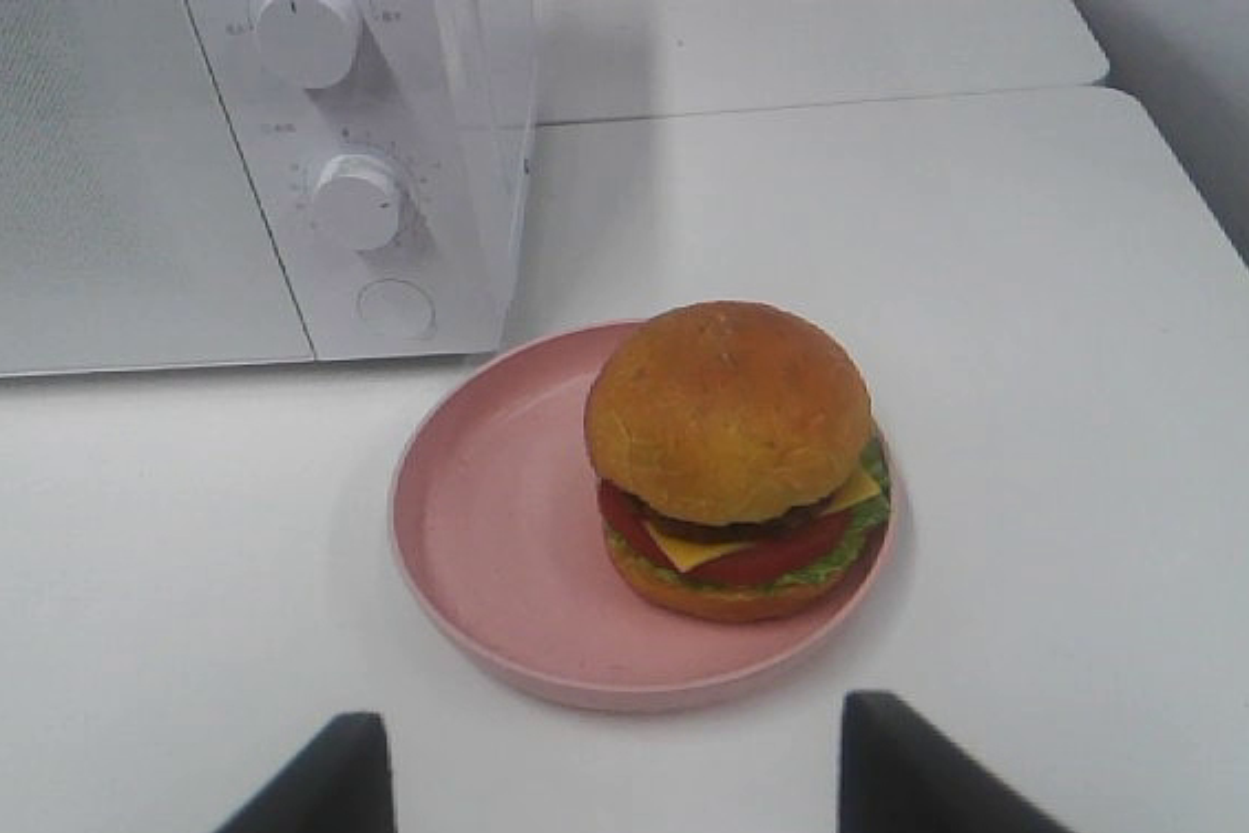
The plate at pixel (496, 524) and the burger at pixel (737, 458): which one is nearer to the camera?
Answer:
the burger
